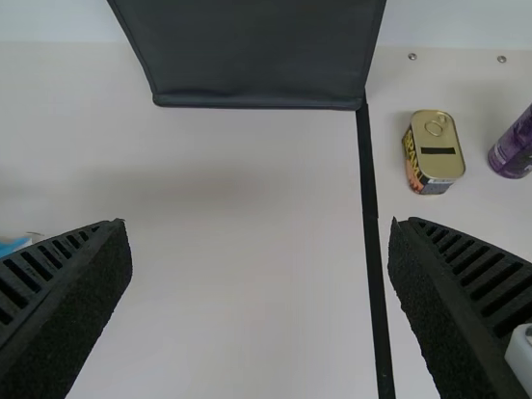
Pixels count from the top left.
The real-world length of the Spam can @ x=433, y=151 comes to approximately 4.3in.
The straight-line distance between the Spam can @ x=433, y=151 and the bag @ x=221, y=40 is 11.4in.
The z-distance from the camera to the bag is 17.6in.
